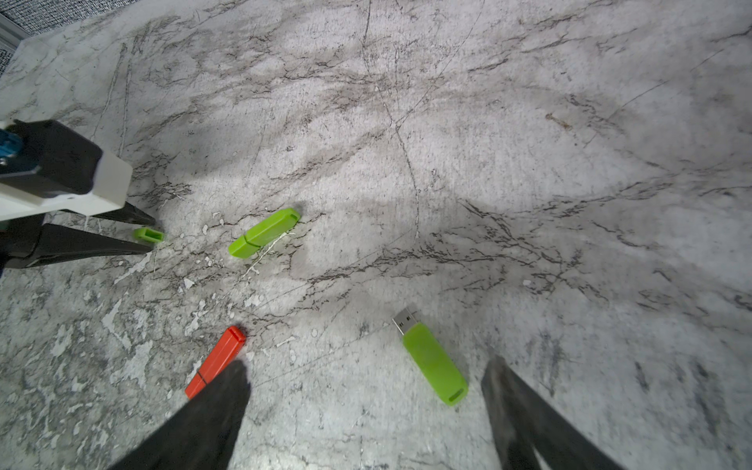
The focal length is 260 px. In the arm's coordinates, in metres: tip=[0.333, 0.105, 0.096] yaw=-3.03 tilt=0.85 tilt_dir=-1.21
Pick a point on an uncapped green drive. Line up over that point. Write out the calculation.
Uncapped green drive: at (433, 362)
Spot straight below the gripper: (404, 357)
Gap right in the picture ≈ 0.019 m
Gap up in the picture ≈ -0.001 m
Picture right, in the arm's axes = (cos(yaw), sin(yaw)) = (cos(-3.03), sin(-3.03)) = (-0.994, -0.111)
Picture up, in the arm's axes = (-sin(yaw), cos(yaw)) = (0.111, -0.994)
Move = gap right × picture right + gap up × picture up = 0.019 × (-0.994, -0.111) + (-0.001) × (0.111, -0.994) = (-0.019, -0.001) m
New position = tip + move = (0.333, 0.105) + (-0.019, -0.001) = (0.314, 0.104) m
Length of the move = √((-0.019)² + (-0.001)²) = 0.019 m
Lined up to begin with (within 0.02 m)? 0.019 < 0.02, so yes
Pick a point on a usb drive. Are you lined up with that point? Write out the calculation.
Usb drive: at (220, 354)
Spot straight below the gripper: (404, 357)
Gap right in the picture ≈ -0.142 m
Gap up in the picture ≈ -0.001 m
Picture right, in the arm's axes = (cos(yaw), sin(yaw)) = (cos(-3.03), sin(-3.03)) = (-0.994, -0.111)
Picture up, in the arm's axes = (-sin(yaw), cos(yaw)) = (0.111, -0.994)
Move = gap right × picture right + gap up × picture up = -0.142 × (-0.994, -0.111) + (-0.001) × (0.111, -0.994) = (0.141, 0.017) m
New position = tip + move = (0.333, 0.105) + (0.141, 0.017) = (0.474, 0.122) m
Length of the move = √(0.141² + 0.017²) = 0.142 m
Lined up (within 0.02 m)? 0.142 ≥ 0.02, so no
